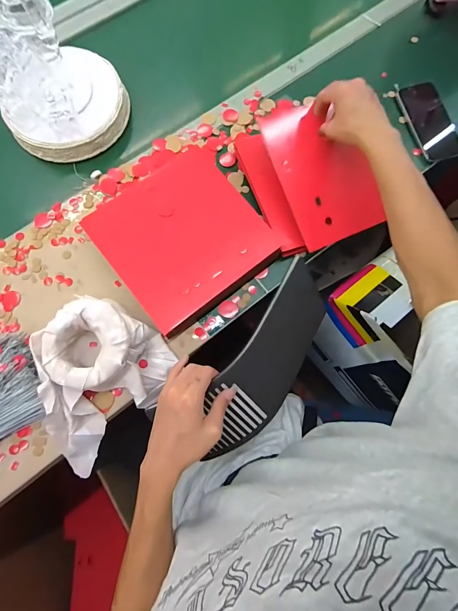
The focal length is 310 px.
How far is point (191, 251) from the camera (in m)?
0.458
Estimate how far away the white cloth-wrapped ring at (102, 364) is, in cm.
43.8
